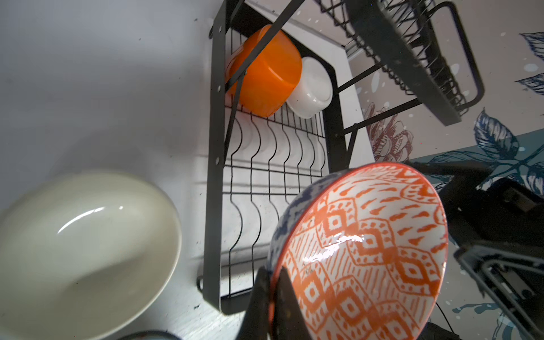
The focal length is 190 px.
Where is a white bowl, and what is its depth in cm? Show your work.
Position in the image: (312, 88)
Opposite edges: (302, 118), (322, 64)
Size in the image = sqrt((322 - 302)^2 + (118 - 64)^2) = 58 px
True size: about 11.1 cm
Distance from the camera = focal length * true size / size in the image = 190 * 11.1 / 58 = 36.4 cm
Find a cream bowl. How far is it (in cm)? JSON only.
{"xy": [85, 250], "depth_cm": 17.8}
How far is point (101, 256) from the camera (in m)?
0.184
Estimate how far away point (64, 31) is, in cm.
21.6
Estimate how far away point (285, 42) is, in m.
0.292
